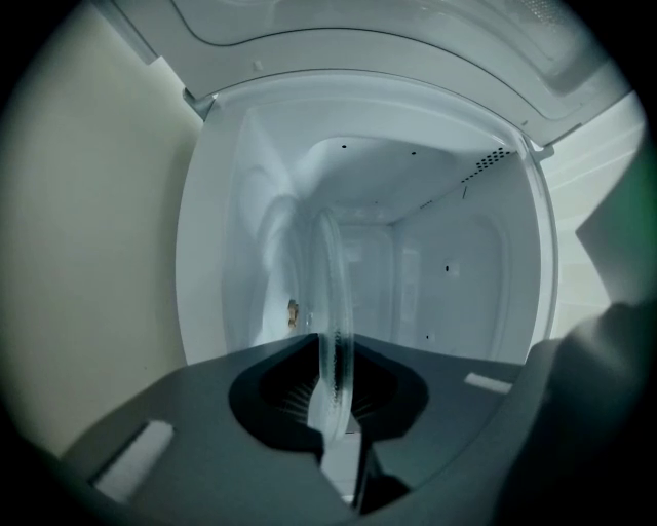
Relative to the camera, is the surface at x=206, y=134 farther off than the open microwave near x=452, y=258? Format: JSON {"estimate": false}
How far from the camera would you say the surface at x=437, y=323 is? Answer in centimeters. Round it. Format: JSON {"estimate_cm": 17}
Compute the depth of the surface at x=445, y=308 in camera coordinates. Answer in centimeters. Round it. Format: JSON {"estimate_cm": 16}
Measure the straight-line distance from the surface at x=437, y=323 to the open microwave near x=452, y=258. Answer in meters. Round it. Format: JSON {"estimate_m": 0.09}
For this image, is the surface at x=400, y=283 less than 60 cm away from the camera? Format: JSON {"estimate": true}
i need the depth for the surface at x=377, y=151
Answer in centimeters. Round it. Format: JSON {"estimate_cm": 11}
